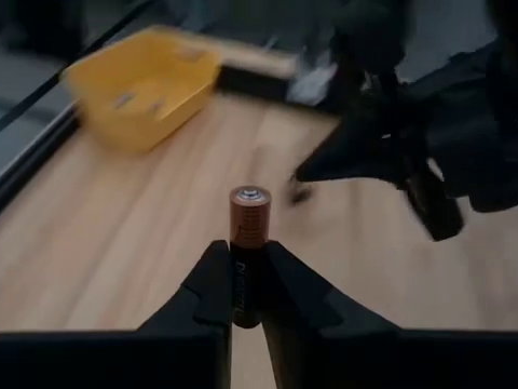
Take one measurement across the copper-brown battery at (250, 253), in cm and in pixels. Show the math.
Physical size ≈ 4.1 cm
Endpoints: (250, 186), (250, 326)
Size in the image = 326 - 186 = 140 px
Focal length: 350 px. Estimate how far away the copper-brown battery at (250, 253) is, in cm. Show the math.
Depth = focal length × physical size / size in the image = 350 × 4.1 / 140 = 10.2 cm
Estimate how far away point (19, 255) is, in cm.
34.8
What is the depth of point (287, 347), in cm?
7.4
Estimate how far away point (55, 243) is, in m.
0.361
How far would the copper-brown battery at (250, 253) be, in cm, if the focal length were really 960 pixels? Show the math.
Depth = focal length × physical size / size in the image = 960 × 4.1 / 140 = 28.1 cm
